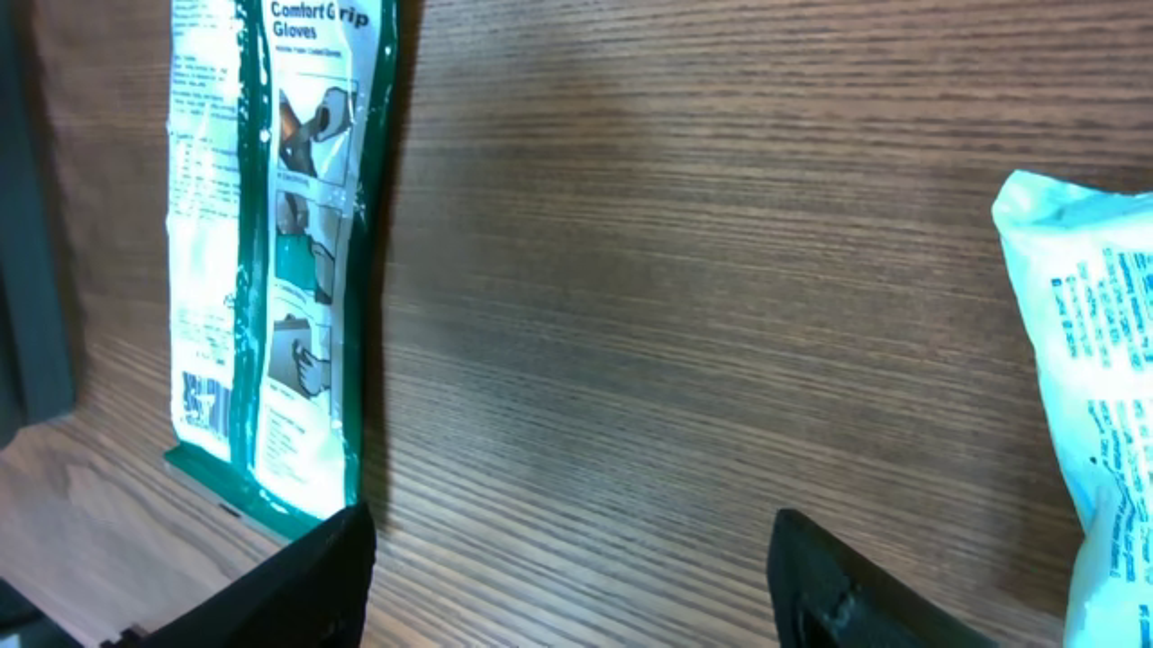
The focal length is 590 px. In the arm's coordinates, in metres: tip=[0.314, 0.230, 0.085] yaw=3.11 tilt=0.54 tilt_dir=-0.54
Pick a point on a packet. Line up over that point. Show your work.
Packet: at (281, 63)
Going straight down, the gripper lands at: (718, 388)
Gap right in the image ≈ -0.175 m
Gap up in the image ≈ 0.112 m
Image right, in the arm's axes = (cos(yaw), sin(yaw)) = (cos(3.11), sin(3.11)) = (-1.000, 0.032)
Image up, in the arm's axes = (-sin(yaw), cos(yaw)) = (-0.032, -1.000)
Move = gap right * image right + gap up * image up = -0.175 * (-1.000, 0.032) + 0.112 * (-0.032, -1.000) = (0.171, -0.118) m
Target = tip + move = (0.314, 0.230) + (0.171, -0.118) = (0.485, 0.112) m
Distance to move = sqrt(0.171^2 + (-0.118)^2) = 0.208 m
Already lined up (within 0.02 m)? 0.208 >= 0.02, so no
